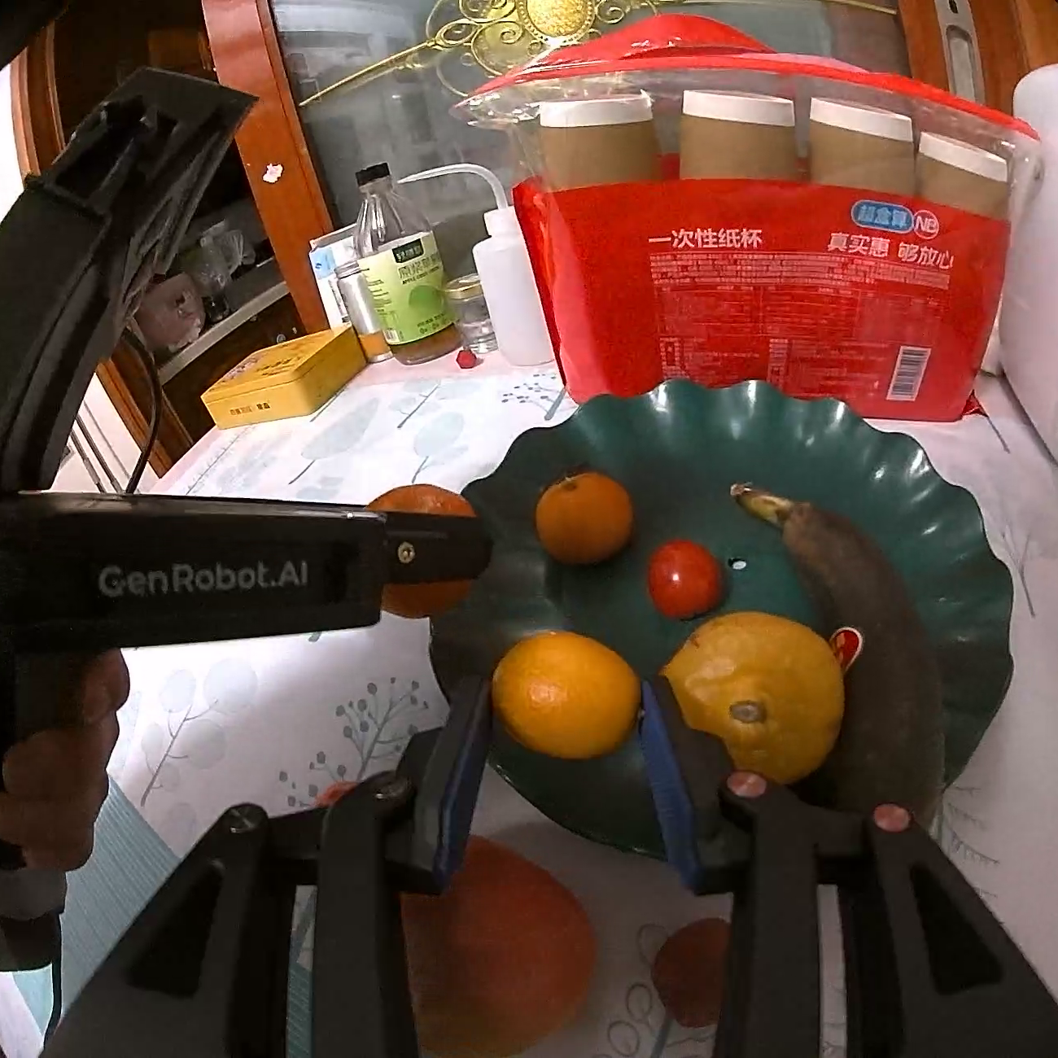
Input: Distance of the smaller yellow-orange citrus at column 566, row 695 from the lens?
Output: 10.8 cm
Input: need width of the small mandarin at column 584, row 518
Output: 4.2 cm
Input: Please compare the yellow lemon-like fruit at column 762, row 692 and the dark banana at column 863, row 618 and say which is nearer to the camera.
Output: the yellow lemon-like fruit
Input: From where this photo was taken, how far away is the small mandarin at column 584, row 518?
Output: 19.9 cm
Input: How far is the red tomato at column 685, row 578 from where the picture was taken?
Output: 17.3 cm
Input: I'm curious how wide the smaller yellow-orange citrus at column 566, row 695 is.
Output: 3.5 cm
Input: What's the minimum gripper opening that fits around the red tomato at column 685, row 578?
Output: 2.8 cm
